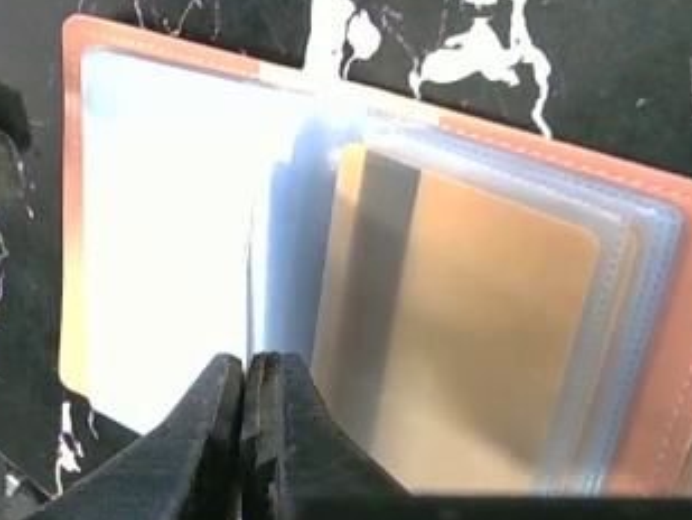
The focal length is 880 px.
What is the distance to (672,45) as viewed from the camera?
0.469ft

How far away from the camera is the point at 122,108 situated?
0.205 metres

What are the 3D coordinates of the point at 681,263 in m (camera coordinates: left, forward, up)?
(-0.054, 0.144, -0.001)

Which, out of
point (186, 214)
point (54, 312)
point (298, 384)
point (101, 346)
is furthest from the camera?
point (54, 312)

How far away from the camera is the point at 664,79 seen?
0.145m

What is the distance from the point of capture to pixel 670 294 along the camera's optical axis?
146mm

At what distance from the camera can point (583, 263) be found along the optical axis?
0.150m

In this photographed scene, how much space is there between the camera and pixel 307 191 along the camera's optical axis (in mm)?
180

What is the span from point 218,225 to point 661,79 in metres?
0.097

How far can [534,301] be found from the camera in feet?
0.513

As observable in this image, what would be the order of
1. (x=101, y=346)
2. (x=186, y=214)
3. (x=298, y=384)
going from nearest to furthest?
(x=298, y=384)
(x=186, y=214)
(x=101, y=346)

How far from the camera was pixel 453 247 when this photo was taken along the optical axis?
0.162 metres

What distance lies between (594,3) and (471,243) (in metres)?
0.045

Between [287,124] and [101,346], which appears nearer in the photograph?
[287,124]

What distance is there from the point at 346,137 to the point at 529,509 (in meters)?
0.141

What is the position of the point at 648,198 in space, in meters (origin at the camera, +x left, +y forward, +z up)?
(-0.049, 0.145, 0.010)

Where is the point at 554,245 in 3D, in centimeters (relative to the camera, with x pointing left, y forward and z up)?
(-3.5, 15.2, 0.2)

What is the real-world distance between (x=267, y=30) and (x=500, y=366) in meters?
0.085

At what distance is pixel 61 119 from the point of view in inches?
9.11

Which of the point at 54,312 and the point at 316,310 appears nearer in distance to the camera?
the point at 316,310

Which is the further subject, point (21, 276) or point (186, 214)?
point (21, 276)

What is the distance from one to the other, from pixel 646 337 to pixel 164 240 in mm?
110

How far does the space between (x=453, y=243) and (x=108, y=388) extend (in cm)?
11.3
